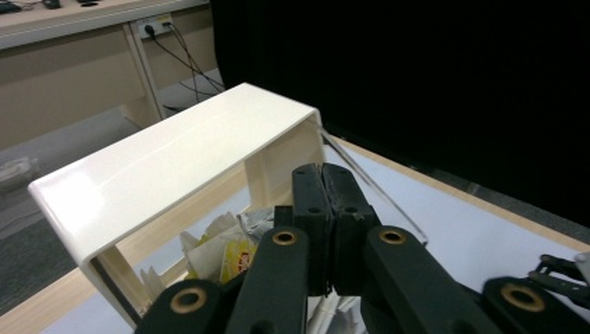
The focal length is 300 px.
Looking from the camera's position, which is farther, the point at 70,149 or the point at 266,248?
the point at 70,149

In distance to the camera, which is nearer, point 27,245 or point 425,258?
point 425,258

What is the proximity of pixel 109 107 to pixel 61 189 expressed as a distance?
5.010 feet

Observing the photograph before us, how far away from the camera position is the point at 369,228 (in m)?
0.081

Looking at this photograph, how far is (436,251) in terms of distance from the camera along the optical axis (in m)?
0.390

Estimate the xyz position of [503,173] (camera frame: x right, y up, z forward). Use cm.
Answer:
(71.3, -2.0, 102.9)

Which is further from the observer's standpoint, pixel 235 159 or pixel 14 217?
pixel 14 217

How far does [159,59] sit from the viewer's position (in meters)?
1.475

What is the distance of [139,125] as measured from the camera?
1.881m

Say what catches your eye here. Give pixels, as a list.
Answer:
- yellow packet (227, 253)

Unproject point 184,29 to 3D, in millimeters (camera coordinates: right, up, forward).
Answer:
(-546, 678, 1482)

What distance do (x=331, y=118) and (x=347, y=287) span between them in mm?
1332

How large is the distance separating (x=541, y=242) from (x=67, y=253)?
1.470 metres

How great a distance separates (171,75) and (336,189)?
167.8 centimetres

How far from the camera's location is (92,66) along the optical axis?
1.281 metres

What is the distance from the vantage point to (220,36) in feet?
4.440

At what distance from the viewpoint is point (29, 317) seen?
0.356m

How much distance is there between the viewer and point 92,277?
10.9 centimetres
